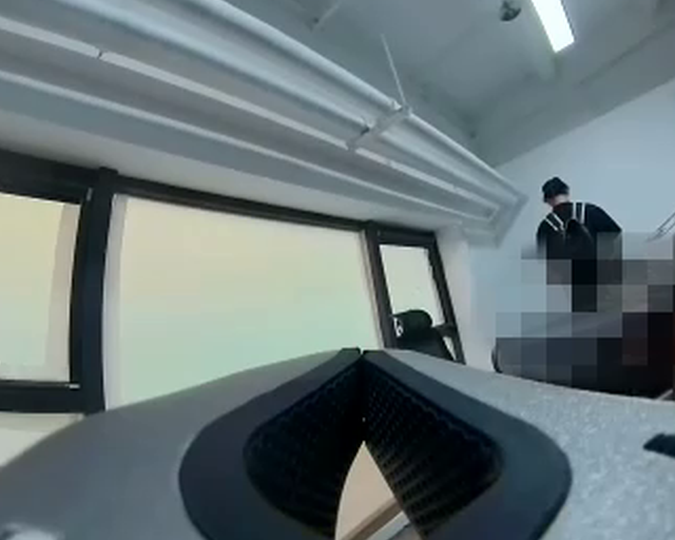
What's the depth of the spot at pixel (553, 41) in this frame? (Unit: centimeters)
I'd estimate 174.6cm.
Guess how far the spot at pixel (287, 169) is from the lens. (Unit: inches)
That's 60.9in.
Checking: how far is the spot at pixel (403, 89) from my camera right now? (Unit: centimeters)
The spot at pixel (403, 89) sits about 260.5cm away.
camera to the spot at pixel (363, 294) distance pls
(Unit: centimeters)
219.5cm.
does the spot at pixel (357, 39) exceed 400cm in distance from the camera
no
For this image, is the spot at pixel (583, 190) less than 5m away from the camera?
yes
